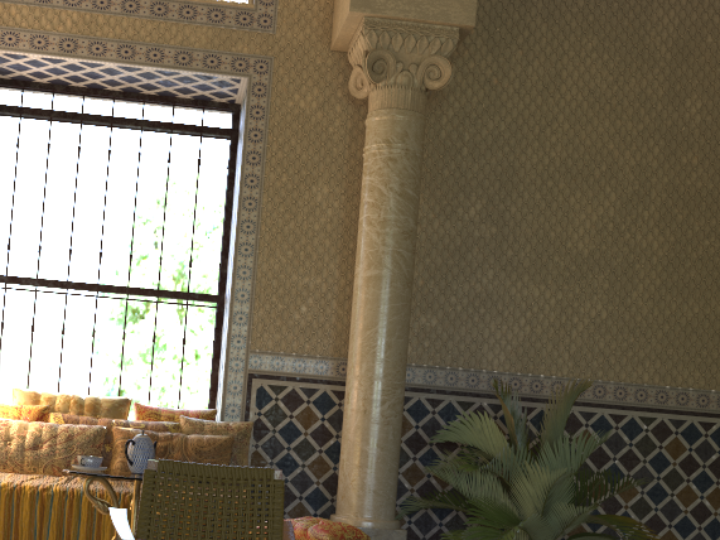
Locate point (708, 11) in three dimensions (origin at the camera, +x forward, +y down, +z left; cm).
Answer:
(1274, -272, -369)

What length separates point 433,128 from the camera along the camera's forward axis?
1202cm

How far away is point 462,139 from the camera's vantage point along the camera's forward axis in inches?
475

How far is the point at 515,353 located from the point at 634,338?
132 centimetres

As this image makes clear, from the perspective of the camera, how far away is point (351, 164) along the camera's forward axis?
11.8 m

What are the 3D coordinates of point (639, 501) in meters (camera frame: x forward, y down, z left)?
(11.90, 2.45, -2.95)

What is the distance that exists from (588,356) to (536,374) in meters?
0.59

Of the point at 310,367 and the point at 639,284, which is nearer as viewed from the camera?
the point at 310,367

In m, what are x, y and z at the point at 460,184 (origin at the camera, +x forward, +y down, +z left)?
(12.00, -0.87, -1.04)

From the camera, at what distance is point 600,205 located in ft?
40.2

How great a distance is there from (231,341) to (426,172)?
2708 millimetres

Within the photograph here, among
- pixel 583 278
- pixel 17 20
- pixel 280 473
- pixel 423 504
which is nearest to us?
pixel 280 473

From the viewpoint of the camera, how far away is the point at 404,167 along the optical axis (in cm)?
1094

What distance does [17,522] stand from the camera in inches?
372

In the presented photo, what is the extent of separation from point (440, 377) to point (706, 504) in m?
3.17

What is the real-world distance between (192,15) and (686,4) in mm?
5291

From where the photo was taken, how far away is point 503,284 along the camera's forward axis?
1194 centimetres

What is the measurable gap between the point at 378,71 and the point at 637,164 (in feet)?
10.4

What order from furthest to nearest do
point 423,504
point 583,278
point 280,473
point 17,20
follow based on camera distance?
point 583,278 > point 17,20 > point 423,504 > point 280,473

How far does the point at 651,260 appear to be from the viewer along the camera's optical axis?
1227 cm

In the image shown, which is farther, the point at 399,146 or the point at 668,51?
the point at 668,51

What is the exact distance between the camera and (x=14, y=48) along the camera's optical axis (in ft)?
37.2

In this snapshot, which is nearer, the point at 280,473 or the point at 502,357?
the point at 280,473
